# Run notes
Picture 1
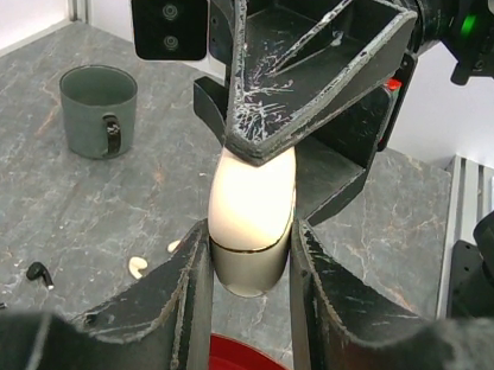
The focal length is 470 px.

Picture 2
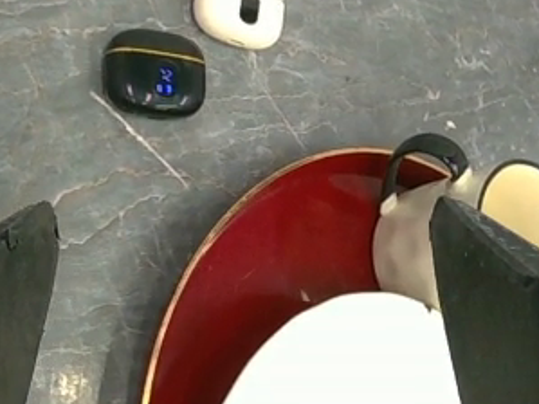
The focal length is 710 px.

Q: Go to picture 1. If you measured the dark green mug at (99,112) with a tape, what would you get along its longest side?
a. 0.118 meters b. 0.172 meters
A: a
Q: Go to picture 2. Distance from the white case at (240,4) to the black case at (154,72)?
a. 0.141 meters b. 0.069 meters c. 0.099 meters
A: b
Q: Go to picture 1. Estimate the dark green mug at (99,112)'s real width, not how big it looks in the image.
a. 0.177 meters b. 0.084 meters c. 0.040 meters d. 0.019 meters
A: b
